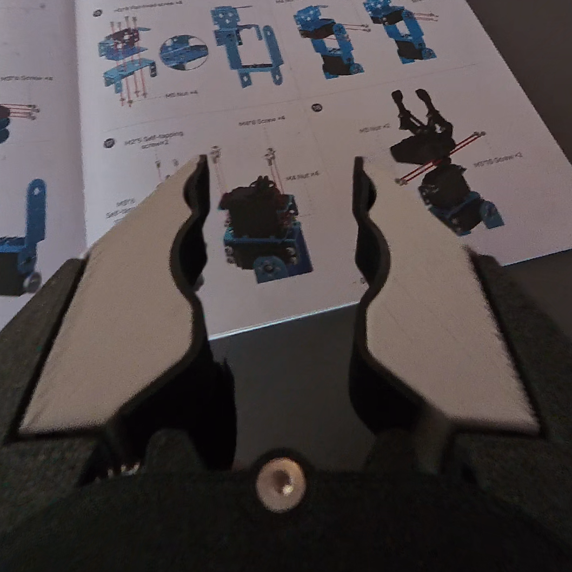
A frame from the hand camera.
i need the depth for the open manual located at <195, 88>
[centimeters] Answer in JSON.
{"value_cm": 19.4}
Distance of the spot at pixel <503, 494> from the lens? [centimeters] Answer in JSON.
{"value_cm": 6.0}
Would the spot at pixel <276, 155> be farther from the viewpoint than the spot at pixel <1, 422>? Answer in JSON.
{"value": true}
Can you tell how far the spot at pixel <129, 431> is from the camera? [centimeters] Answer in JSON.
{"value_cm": 6.8}
